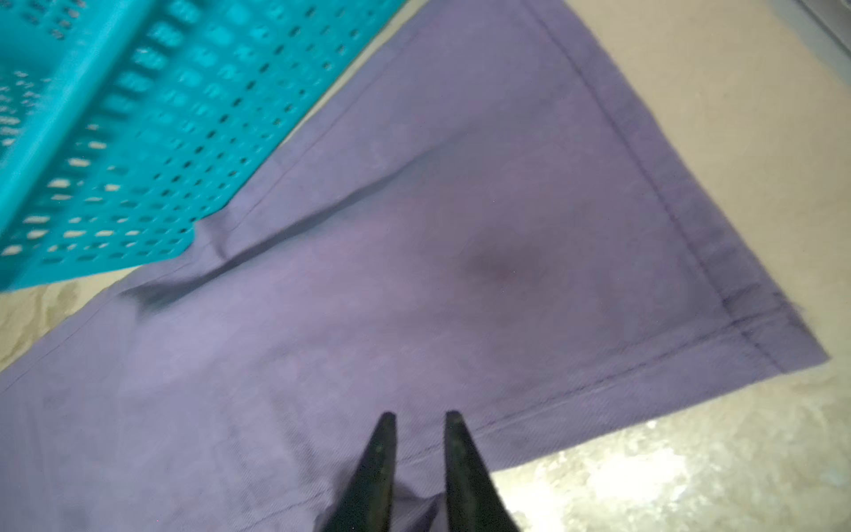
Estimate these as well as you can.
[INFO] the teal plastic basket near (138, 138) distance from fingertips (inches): 6.3
